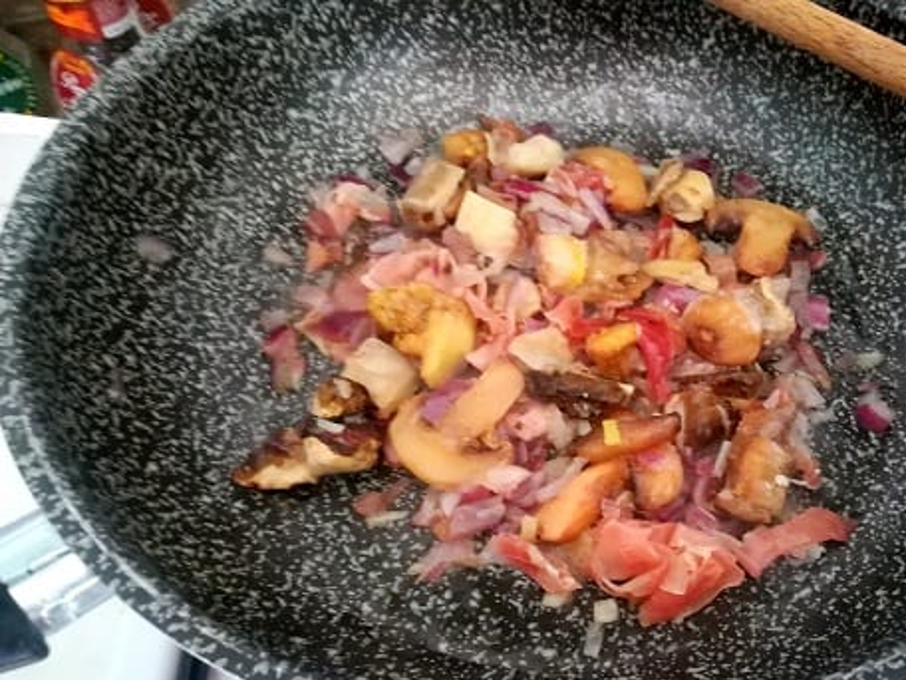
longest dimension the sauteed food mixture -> 16.5cm
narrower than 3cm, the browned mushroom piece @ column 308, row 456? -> yes
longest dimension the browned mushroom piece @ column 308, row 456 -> 3.7cm
